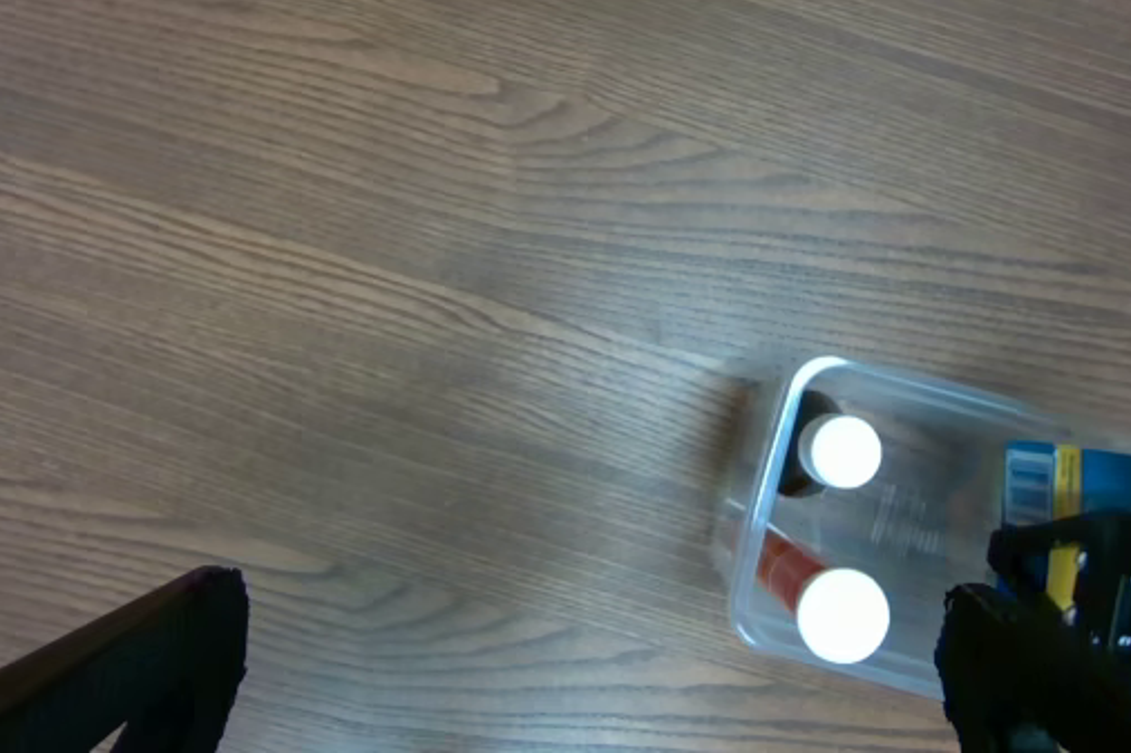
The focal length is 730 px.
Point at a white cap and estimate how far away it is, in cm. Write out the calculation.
Location: (843, 611)
Edge pixels: (842, 568), (842, 662)
Size in pixels = 662 - 568 = 94 px
True size: about 3.4 cm
Depth = focal length * true size / size in pixels = 730 * 3.4 / 94 = 26.4 cm
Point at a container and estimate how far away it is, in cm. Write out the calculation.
Location: (904, 528)
Edge pixels: (897, 686), (977, 393)
Size in pixels = sqrt((977 - 897)^2 + (686 - 393)^2) = 304 px
True size: about 17.3 cm
Depth = focal length * true size / size in pixels = 730 * 17.3 / 304 = 41.5 cm
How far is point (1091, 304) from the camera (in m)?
0.426
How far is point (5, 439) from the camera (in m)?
0.384
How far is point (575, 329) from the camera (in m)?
0.406
